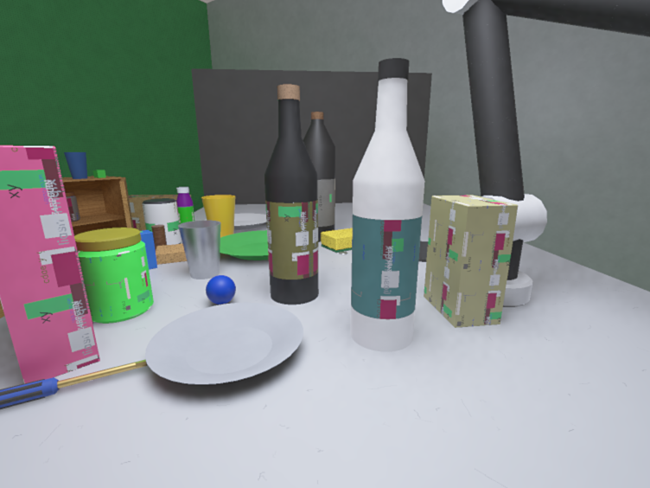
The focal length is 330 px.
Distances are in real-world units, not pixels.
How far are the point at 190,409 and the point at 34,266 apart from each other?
19.4cm

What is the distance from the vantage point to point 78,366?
0.342m

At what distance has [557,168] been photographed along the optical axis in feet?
7.184

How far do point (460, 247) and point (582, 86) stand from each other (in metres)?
2.384

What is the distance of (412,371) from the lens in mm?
335

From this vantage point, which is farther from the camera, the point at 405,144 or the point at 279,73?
the point at 279,73

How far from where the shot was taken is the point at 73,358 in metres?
0.338

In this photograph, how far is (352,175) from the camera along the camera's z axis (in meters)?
1.481

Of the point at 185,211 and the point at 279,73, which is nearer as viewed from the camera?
the point at 185,211

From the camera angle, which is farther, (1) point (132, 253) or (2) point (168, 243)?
(2) point (168, 243)

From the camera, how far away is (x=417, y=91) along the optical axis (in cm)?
140.9

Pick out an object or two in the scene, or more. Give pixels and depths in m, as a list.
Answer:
- bottle [185,205]: 0.913 m
- box [35,260]: 0.304 m
- cup [201,247]: 0.568 m
- cylinder [159,235]: 0.721 m

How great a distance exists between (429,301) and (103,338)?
0.433m

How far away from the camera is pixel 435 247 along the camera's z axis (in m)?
0.464

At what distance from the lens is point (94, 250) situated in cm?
40.8

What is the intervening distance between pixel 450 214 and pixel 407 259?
11.6cm

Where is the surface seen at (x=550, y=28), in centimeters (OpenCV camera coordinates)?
(141.4, -134.5, 206.1)

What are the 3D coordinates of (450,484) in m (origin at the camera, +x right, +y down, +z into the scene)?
(0.085, 0.161, 0.220)
